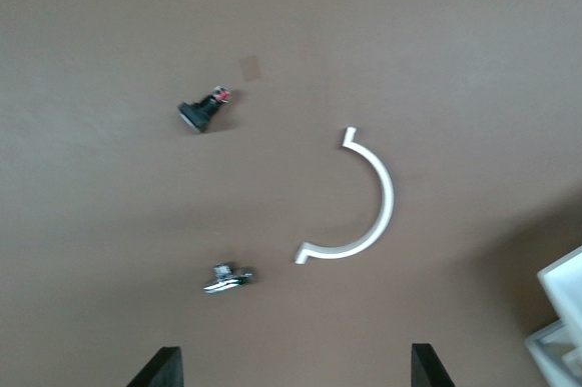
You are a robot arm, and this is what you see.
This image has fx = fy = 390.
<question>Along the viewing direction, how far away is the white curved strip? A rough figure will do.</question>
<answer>52 centimeters</answer>
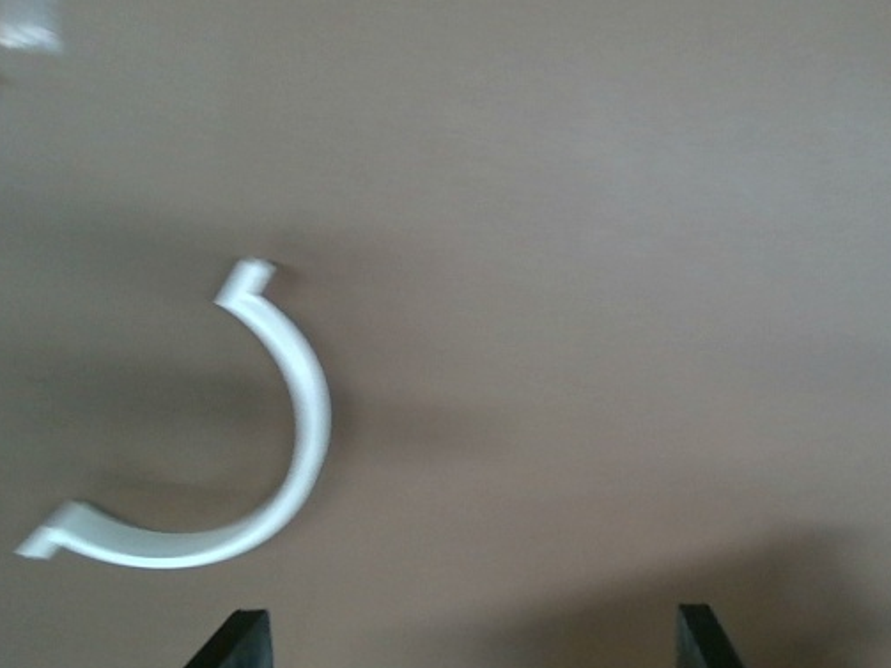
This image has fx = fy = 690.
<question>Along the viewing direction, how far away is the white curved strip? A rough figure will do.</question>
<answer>36 centimeters</answer>
